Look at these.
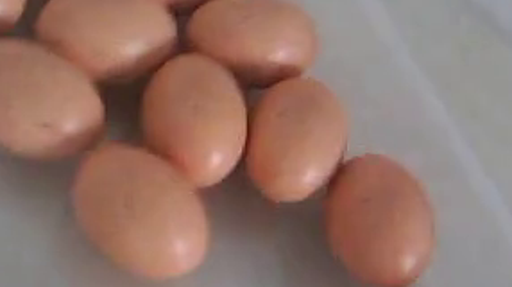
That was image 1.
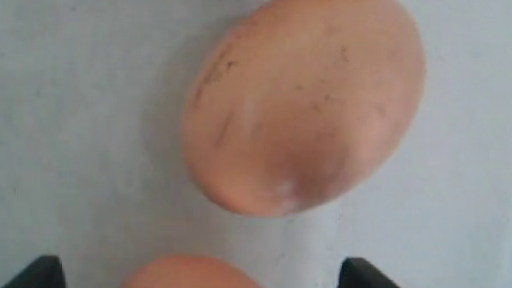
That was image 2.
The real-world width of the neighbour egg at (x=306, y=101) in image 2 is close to 55 mm.
